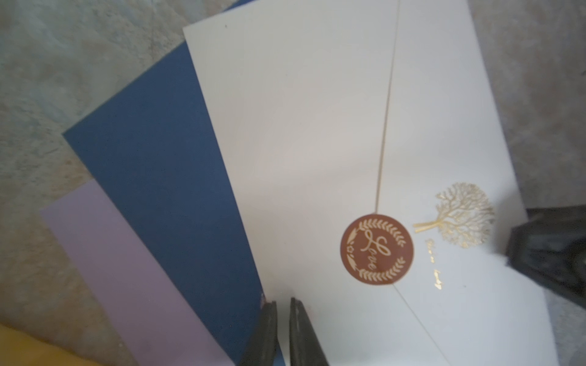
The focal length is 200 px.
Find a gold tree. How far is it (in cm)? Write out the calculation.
Location: (464, 219)
Edges: (448, 241), (467, 183)
Size in pixels = √((467 - 448)² + (241 - 183)²) = 61 px
True size ≈ 2.6 cm
Depth = focal length × true size / size in pixels = 200 × 2.6 / 61 = 8.5 cm
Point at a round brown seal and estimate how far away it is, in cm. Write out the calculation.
Location: (377, 251)
Edges: (340, 249), (413, 249)
Size in pixels = 413 - 340 = 73 px
True size ≈ 3.3 cm
Depth = focal length × true size / size in pixels = 200 × 3.3 / 73 = 9.0 cm
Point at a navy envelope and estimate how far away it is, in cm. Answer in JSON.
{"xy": [152, 164], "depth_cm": 8.7}
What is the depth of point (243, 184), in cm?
8.9
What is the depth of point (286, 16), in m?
0.087
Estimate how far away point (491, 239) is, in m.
0.095
